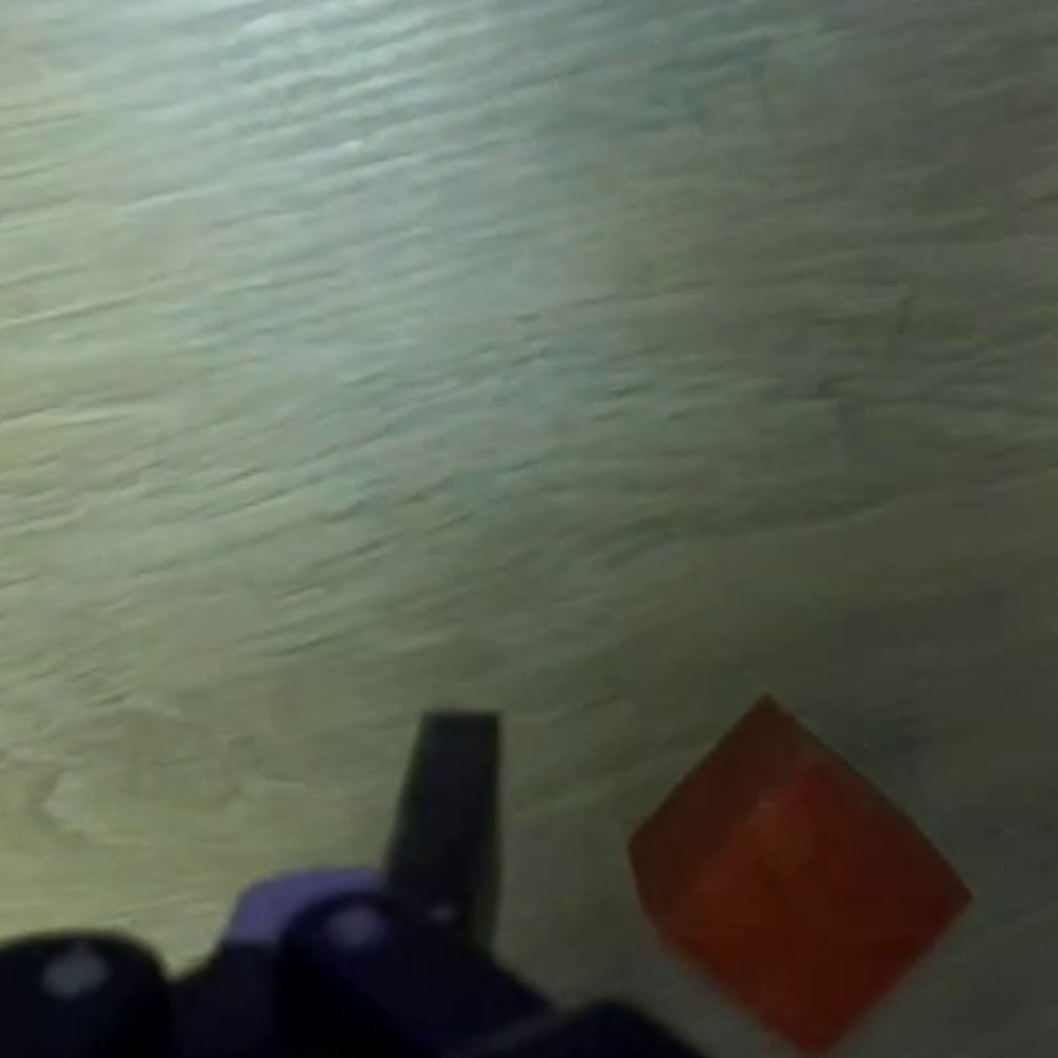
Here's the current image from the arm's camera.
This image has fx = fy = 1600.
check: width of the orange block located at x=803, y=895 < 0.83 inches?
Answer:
No
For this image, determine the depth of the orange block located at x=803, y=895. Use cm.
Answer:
25.9 centimetres
